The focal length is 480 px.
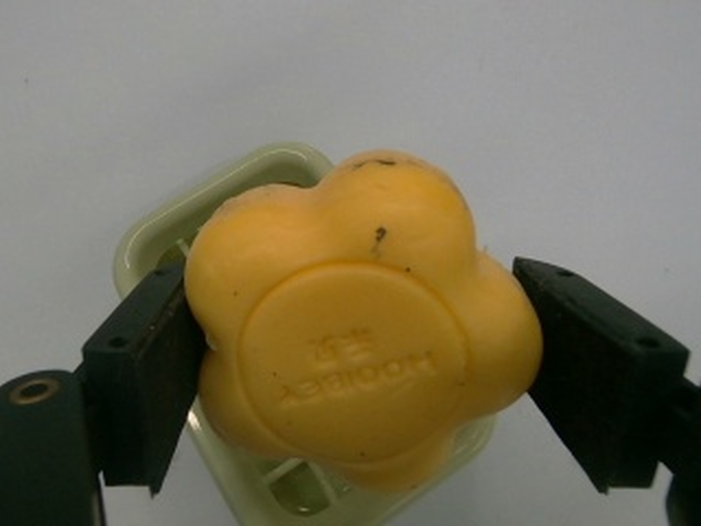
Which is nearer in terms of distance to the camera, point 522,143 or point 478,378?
point 478,378

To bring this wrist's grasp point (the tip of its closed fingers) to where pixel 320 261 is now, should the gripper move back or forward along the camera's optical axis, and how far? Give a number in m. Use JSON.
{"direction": "back", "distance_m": 0.045}

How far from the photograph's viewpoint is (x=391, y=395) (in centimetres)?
7.2

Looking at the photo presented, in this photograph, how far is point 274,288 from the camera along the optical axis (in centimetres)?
6.9

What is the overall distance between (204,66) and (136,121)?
40mm

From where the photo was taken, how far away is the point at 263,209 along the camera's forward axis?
74 mm

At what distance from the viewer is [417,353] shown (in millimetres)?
71

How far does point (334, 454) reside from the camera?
2.87 inches

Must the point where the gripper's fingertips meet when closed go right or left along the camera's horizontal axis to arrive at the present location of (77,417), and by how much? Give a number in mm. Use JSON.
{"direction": "left", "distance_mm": 33}

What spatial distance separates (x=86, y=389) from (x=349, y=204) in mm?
46

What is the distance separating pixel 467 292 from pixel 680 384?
0.031 metres

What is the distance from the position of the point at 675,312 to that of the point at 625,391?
137 mm

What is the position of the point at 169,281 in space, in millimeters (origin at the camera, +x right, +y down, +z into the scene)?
(-32, 3, 83)

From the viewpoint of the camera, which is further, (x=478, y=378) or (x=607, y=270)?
(x=607, y=270)

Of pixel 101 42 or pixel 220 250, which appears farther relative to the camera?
pixel 101 42

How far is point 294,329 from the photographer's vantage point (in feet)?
0.228

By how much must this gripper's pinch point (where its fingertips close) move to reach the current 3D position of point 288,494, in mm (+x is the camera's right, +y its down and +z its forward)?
(-18, 61, 26)

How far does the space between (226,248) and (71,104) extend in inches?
7.44

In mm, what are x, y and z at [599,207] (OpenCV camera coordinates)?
(97, -22, 196)

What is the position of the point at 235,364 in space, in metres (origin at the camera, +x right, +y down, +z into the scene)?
(-0.018, 0.016, 0.072)

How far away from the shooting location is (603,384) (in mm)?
74

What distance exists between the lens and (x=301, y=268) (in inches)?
2.73

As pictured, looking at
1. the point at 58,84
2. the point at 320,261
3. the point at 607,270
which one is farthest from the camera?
the point at 58,84

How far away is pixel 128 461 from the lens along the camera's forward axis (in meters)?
0.065

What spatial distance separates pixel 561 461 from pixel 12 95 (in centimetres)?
27.5

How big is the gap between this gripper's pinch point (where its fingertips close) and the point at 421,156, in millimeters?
106

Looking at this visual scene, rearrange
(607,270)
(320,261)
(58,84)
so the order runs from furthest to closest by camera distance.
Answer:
(58,84) → (607,270) → (320,261)
